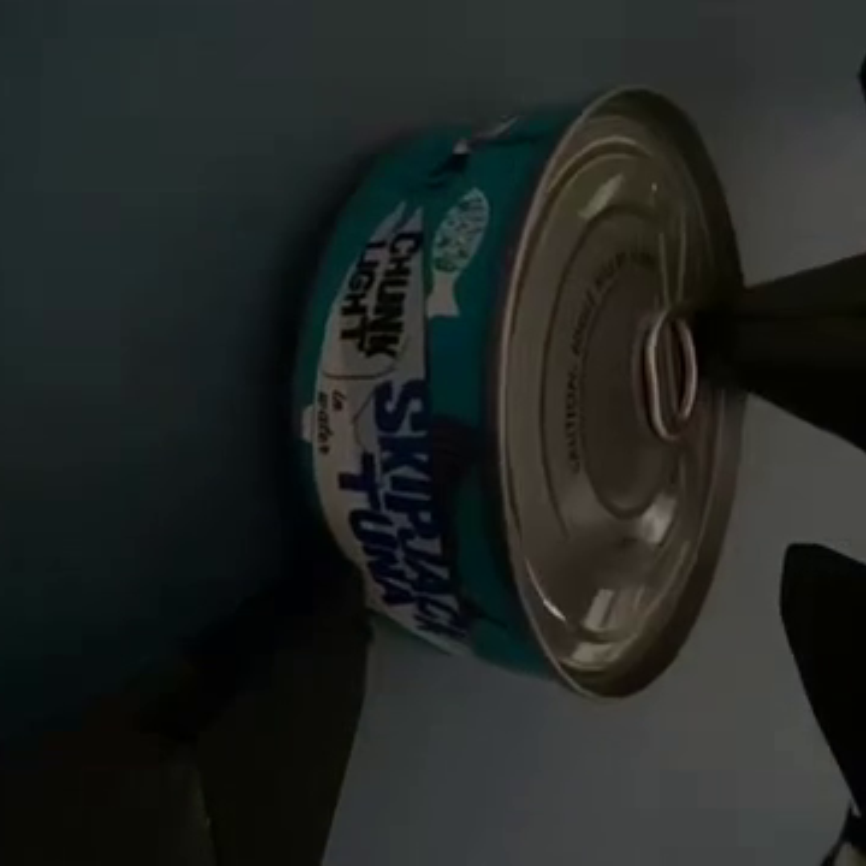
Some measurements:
### Would taping a card over the left half of the image leave the lid mostly uncovered?
Yes.

### Mirror this picture across its horizontal midline: is the lid now left or right of centre?
Right.

